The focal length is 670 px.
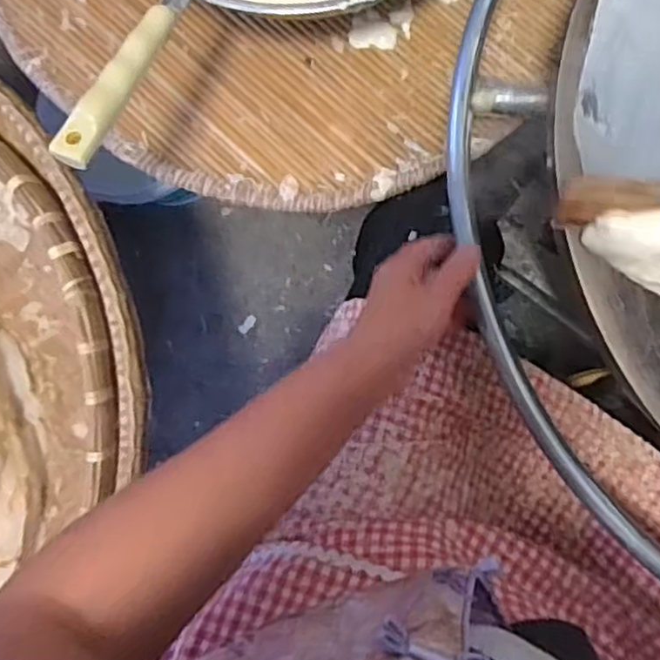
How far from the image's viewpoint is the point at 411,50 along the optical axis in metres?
0.566

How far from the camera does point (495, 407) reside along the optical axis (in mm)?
539

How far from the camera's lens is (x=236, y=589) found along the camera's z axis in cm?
47.4

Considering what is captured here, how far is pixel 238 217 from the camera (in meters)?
1.023

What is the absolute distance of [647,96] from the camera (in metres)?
0.412

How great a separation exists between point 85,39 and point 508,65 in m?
0.386

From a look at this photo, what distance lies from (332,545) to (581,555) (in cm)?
22.1

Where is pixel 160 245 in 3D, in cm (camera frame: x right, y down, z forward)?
(-24.1, -12.9, 100.0)

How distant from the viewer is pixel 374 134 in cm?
57.6

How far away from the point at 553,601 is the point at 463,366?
0.559ft

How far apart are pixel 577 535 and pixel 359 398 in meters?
0.270

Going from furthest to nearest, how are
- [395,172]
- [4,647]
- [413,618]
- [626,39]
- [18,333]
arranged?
1. [18,333]
2. [395,172]
3. [626,39]
4. [4,647]
5. [413,618]

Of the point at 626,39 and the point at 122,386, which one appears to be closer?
the point at 626,39

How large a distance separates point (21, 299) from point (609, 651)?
0.566m

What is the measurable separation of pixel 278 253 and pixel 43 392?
44.2 centimetres

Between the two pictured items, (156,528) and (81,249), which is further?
(81,249)

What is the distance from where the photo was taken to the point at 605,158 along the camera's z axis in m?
0.418

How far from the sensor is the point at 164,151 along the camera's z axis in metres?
0.601

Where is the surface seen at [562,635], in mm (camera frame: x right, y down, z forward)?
(127, 160, 390)

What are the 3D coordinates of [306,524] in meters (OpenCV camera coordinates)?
(-0.013, 0.127, 0.499)

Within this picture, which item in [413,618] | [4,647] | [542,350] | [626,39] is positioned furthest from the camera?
[542,350]

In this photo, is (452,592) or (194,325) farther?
(194,325)

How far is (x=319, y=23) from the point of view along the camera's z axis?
1.883ft
